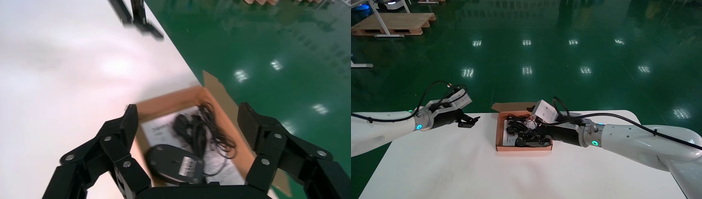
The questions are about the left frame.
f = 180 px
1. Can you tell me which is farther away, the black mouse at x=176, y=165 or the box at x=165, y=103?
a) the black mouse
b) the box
b) the box
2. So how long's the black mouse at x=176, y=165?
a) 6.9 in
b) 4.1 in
b) 4.1 in
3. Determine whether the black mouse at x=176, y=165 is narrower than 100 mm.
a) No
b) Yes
b) Yes
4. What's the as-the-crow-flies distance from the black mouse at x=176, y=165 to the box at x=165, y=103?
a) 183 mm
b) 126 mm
b) 126 mm
